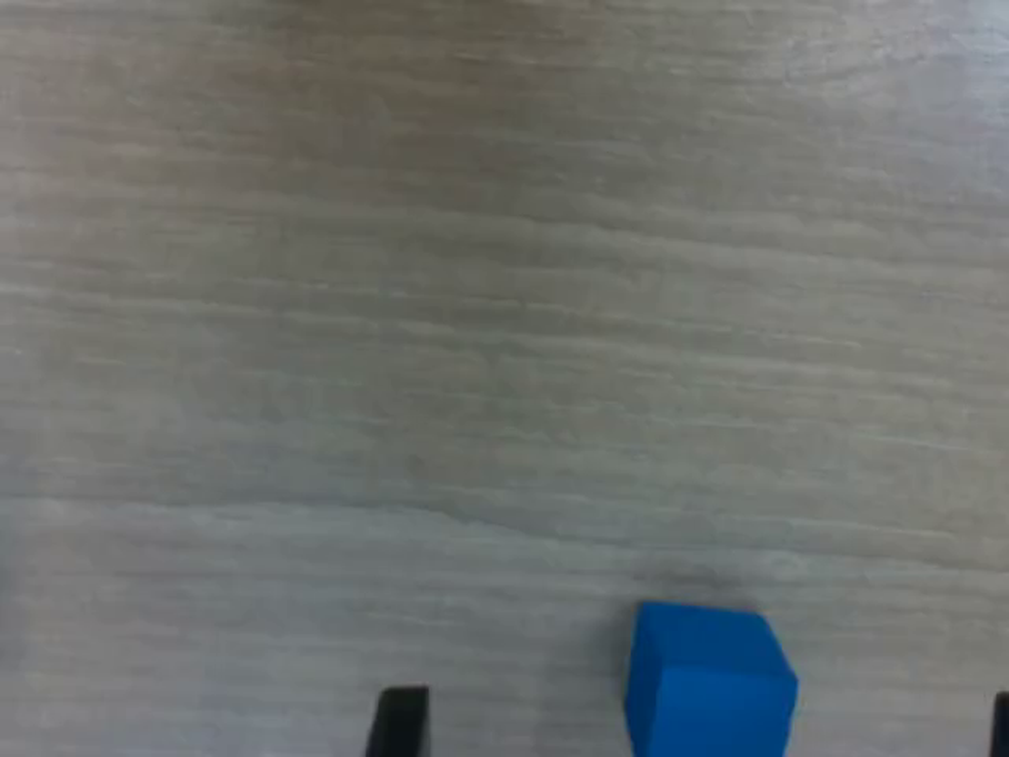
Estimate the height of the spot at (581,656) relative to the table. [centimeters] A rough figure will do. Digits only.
0
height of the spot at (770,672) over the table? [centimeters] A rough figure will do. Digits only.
2
